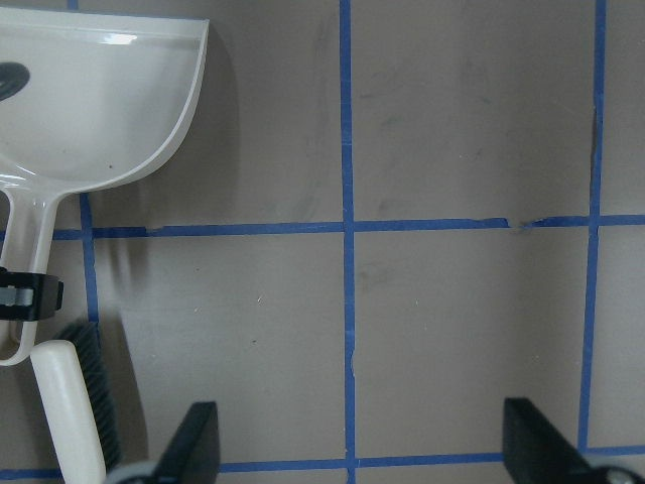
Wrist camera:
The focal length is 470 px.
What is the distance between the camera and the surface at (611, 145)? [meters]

~0.447 m

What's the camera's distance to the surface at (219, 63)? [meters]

~0.426 m

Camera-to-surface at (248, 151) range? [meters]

~0.436 m

